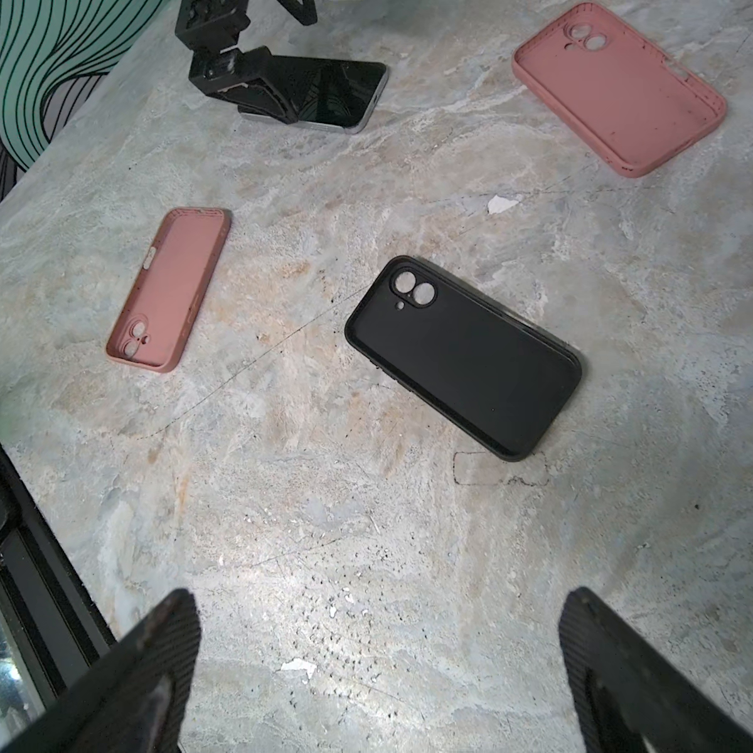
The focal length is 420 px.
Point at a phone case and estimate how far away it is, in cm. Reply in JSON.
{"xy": [485, 367], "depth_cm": 27.5}
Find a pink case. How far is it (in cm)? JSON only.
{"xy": [624, 95], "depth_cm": 30.7}
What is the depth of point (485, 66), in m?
0.359
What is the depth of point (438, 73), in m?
0.374
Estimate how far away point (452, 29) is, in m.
0.386
